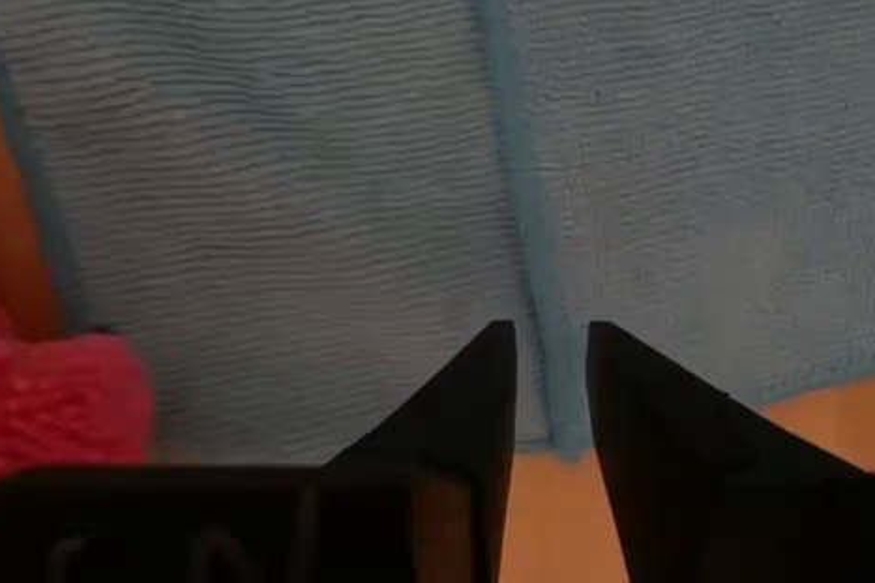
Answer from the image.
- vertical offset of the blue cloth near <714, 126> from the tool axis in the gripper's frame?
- Up 4 centimeters
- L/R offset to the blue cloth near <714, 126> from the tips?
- Right 4 centimeters
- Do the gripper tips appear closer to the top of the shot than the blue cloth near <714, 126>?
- No
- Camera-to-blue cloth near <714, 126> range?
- About 13 centimeters
